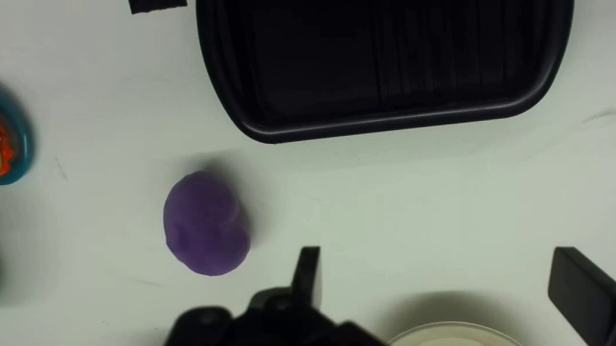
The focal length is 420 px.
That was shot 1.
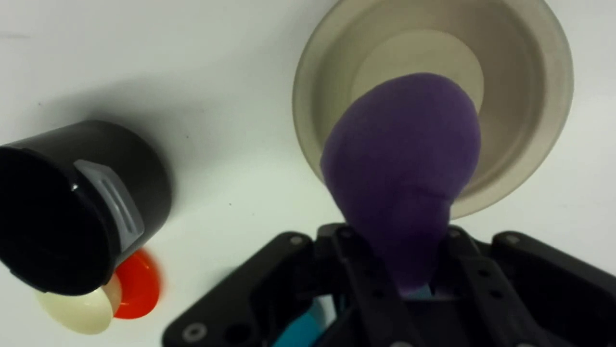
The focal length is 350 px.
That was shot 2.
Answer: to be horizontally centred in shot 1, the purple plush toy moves right.
